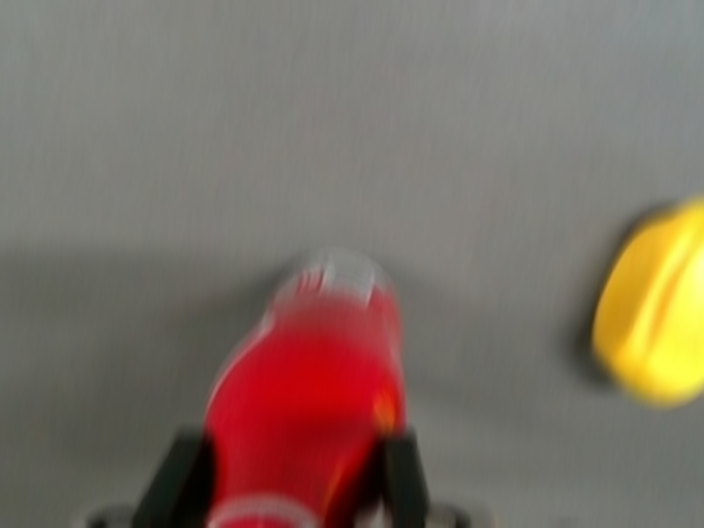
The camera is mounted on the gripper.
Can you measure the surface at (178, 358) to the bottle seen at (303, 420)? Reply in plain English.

The distance is about 17.9 cm.

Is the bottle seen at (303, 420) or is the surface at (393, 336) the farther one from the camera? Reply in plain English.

The surface at (393, 336), by depth.

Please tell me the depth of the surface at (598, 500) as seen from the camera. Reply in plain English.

I'd estimate 33.5 cm.

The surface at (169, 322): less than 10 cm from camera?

No

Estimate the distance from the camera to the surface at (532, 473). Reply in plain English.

33.0 cm or so.

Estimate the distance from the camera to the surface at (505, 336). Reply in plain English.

It's roughly 31.4 cm from the lens.

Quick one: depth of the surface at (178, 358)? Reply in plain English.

Its depth is about 30.8 cm.

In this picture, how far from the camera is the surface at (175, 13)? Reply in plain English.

Approximately 27.6 cm.

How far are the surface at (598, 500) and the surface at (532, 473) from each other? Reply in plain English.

Straight line: 3.6 cm.

